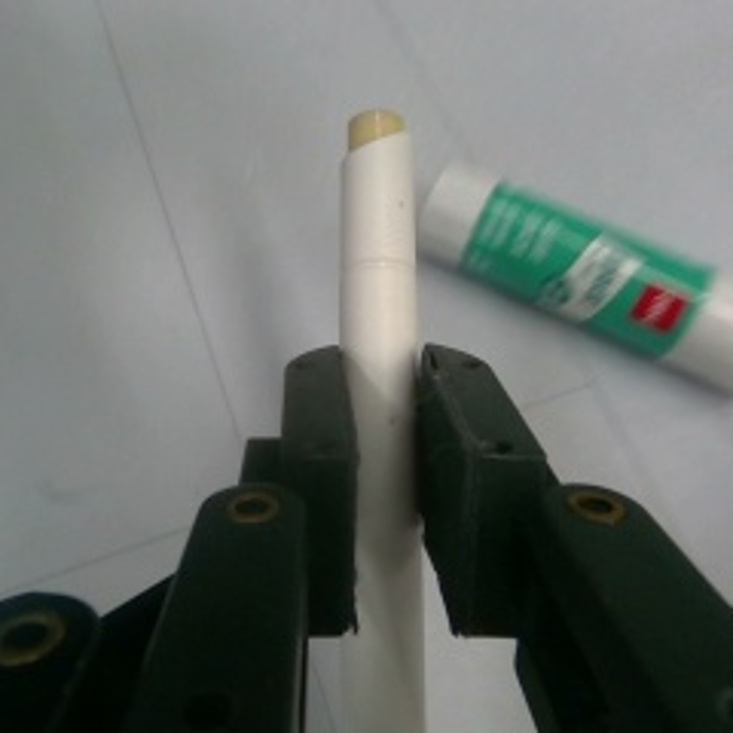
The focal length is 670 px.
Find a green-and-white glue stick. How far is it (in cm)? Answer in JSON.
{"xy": [645, 297], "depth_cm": 15.8}
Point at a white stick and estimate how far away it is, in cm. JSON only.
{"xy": [380, 300], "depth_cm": 10.4}
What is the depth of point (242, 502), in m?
0.07
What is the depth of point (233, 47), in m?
0.23
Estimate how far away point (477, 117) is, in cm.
21.0
